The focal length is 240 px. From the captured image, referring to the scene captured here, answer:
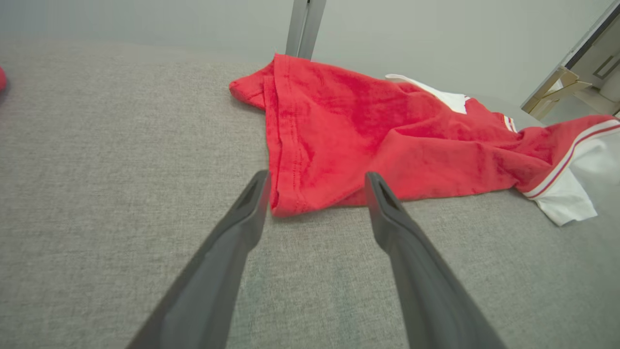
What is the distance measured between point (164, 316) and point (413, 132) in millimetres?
235

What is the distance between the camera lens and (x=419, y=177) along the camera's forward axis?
20.2 centimetres

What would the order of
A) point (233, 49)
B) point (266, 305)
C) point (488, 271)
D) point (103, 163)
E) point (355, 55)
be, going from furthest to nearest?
point (355, 55)
point (233, 49)
point (488, 271)
point (103, 163)
point (266, 305)

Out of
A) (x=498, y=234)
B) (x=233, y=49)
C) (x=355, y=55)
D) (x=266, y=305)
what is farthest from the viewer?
(x=355, y=55)

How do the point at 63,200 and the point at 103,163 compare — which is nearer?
the point at 63,200

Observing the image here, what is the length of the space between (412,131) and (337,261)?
0.490ft

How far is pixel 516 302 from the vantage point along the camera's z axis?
0.550 ft

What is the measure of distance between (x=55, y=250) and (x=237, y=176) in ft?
0.347

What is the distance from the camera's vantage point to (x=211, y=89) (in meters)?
0.245

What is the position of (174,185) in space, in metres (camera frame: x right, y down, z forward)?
(-0.090, 0.013, 0.158)

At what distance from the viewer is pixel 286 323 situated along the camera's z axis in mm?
124

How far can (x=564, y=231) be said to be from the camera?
0.234 m

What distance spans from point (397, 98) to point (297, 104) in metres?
0.104

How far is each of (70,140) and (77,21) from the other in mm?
544

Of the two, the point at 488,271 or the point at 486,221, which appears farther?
the point at 486,221

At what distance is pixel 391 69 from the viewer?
2.364ft

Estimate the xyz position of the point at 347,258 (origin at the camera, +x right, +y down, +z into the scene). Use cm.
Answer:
(2.5, 6.0, 15.5)

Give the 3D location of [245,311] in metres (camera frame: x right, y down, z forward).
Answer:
(-0.033, 0.076, 0.122)

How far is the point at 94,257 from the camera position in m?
0.120

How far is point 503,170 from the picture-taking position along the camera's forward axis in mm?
234

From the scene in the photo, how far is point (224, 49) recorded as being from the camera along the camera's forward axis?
59.1cm

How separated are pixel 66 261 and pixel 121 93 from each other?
15.4 centimetres

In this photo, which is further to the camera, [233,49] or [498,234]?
[233,49]
